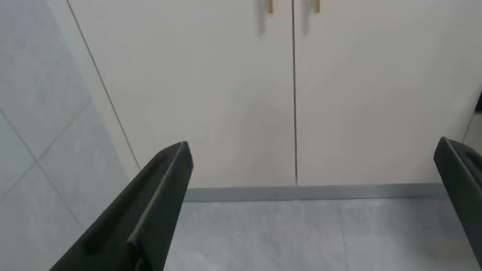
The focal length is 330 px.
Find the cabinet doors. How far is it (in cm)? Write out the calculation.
Position in the image: (287, 70)
Opposite edges: (104, 83), (293, 80)
Apparent size = sqrt((293 - 104)^2 + (83 - 80)^2) = 189 px
Physical size ≈ 39.2 cm
Depth = focal length * physical size / apparent size = 330 * 39.2 / 189 = 68.4 cm
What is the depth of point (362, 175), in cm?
89.5
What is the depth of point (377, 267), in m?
0.85
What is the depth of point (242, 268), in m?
0.85
